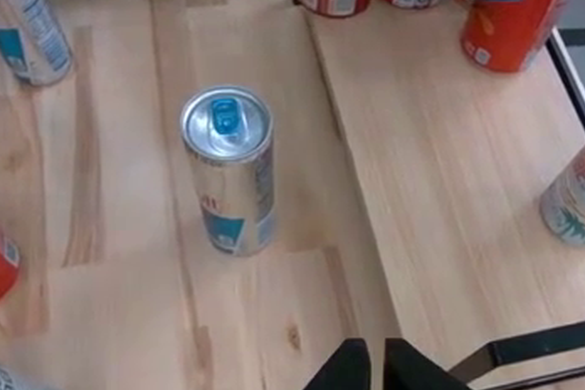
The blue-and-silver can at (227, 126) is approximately 4.7 cm in width.
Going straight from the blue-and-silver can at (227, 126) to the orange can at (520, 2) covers 23.3 cm.
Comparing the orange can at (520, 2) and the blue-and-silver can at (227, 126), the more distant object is the orange can.
